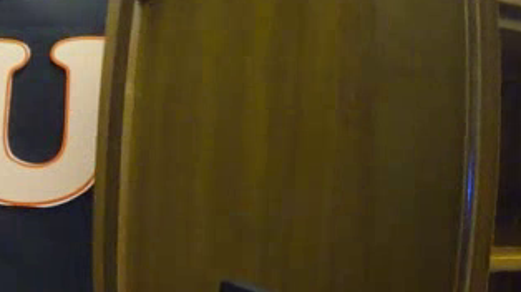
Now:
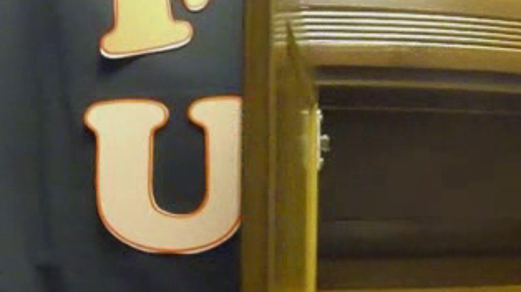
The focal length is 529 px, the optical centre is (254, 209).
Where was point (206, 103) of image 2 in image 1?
[70, 43]
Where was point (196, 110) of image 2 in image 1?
[59, 50]
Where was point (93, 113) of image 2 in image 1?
out of view
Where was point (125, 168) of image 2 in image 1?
out of view
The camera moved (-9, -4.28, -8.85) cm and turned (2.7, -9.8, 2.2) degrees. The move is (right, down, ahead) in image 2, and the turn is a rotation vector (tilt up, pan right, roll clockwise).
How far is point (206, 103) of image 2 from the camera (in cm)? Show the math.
Same point in image 1: (70, 43)
Lens distortion: too large to triangulate
Depth by eye: about 97.5 cm
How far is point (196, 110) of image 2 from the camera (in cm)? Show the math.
Same point in image 1: (59, 50)
Lens distortion: too large to triangulate
Depth by eye: about 97.7 cm
